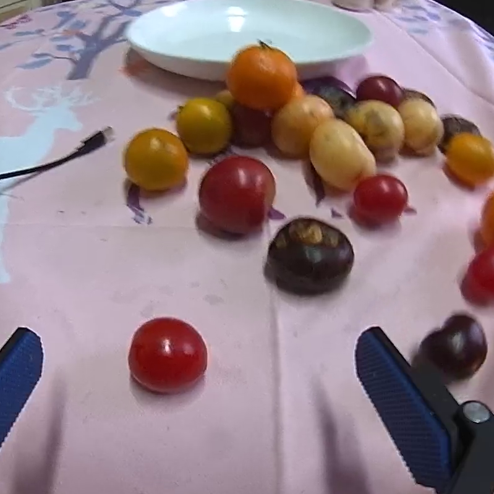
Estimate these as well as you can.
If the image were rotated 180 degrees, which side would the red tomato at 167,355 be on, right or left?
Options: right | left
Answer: right
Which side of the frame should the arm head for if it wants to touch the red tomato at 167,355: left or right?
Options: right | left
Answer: left
